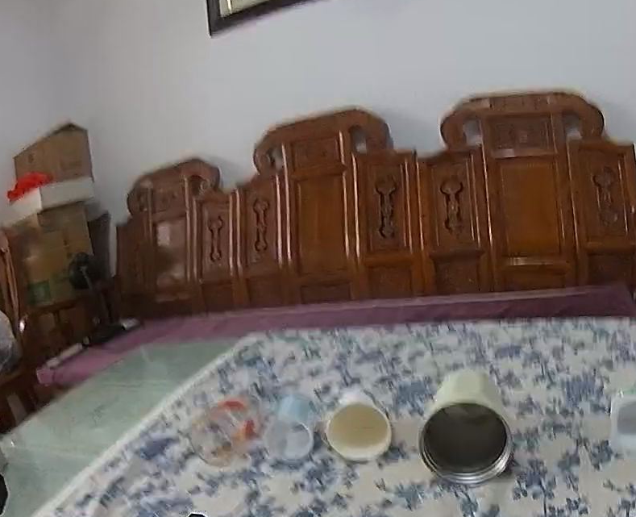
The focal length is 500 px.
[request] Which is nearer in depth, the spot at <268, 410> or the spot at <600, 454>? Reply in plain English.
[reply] Looking at the spot at <268, 410> and the spot at <600, 454>, what sits nearer the lens is the spot at <600, 454>.
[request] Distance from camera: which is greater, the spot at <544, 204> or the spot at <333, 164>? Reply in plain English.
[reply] Of the spot at <544, 204> and the spot at <333, 164>, the more distant from the viewpoint is the spot at <333, 164>.
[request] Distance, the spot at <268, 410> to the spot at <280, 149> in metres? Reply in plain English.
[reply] Between the spot at <268, 410> and the spot at <280, 149>, the distance is 1.32m.
